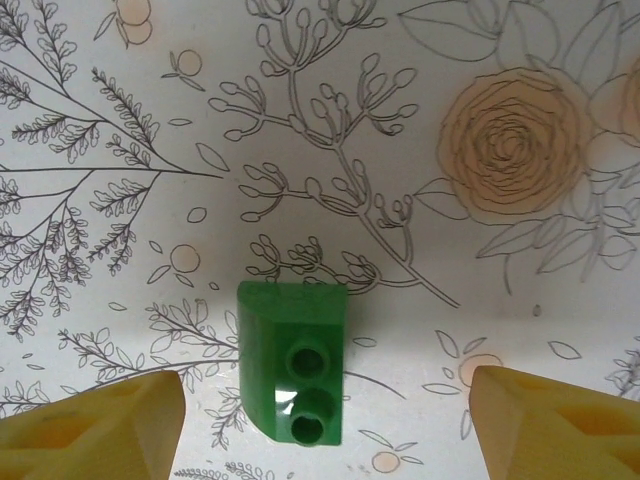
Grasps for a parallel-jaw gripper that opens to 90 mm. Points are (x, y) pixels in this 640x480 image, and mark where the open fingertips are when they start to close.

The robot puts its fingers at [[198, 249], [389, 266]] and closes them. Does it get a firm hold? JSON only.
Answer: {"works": false, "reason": "slips"}

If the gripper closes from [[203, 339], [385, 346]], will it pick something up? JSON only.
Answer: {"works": true}

